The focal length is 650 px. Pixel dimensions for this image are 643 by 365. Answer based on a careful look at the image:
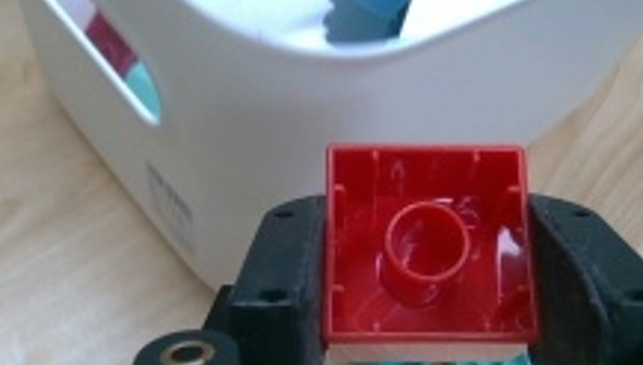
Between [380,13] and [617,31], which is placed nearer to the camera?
[617,31]

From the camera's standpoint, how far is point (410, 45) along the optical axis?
13.7 centimetres

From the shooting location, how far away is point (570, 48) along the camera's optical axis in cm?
22.5

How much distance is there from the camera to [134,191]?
25.1 centimetres

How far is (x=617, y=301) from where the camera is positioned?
7.0cm

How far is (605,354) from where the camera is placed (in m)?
0.071

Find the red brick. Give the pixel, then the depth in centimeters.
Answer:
[428, 247], 10.2 centimeters

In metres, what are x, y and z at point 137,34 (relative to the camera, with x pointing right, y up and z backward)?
(-0.044, 0.035, -0.160)

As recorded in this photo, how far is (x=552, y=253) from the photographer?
0.288ft

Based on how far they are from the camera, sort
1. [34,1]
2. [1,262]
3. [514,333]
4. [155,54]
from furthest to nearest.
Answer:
[1,262] → [34,1] → [155,54] → [514,333]

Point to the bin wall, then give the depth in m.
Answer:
(223,126), 0.157 m

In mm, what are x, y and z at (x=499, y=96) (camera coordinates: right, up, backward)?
(59, 29, -213)

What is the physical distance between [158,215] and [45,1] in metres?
0.079

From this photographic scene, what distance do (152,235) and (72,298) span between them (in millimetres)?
39

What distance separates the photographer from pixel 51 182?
273mm

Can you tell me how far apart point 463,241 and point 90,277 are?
0.194m

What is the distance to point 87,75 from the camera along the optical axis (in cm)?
21.8

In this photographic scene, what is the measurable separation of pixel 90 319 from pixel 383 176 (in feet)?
0.567

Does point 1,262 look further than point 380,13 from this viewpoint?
No
